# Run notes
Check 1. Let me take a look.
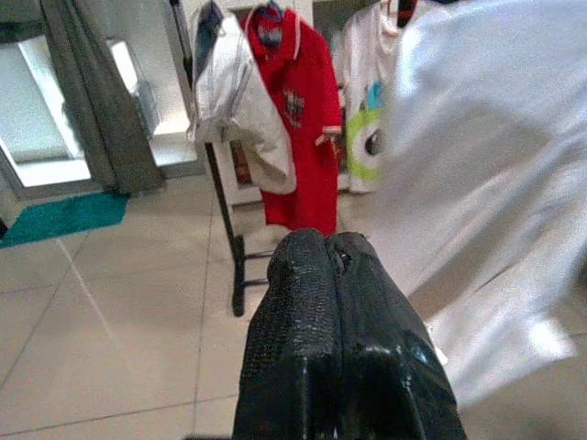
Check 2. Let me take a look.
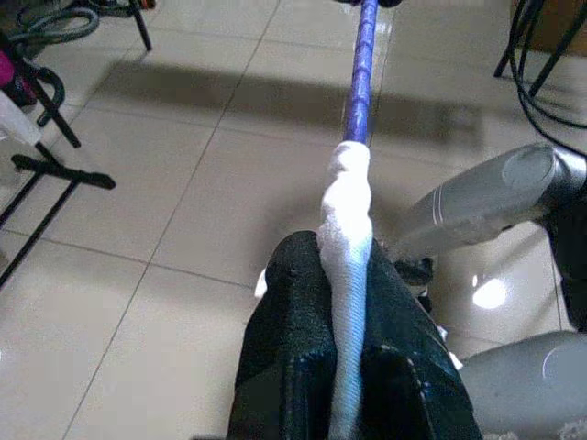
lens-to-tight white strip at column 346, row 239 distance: 7 centimetres
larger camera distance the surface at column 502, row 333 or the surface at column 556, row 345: the surface at column 502, row 333
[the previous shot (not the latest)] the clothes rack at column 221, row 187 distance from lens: 106 centimetres
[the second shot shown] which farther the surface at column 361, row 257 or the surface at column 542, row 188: the surface at column 542, row 188
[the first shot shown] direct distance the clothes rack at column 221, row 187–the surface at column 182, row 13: 44 centimetres
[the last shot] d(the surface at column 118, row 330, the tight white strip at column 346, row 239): 102 centimetres
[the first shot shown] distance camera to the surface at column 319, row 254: 7 centimetres
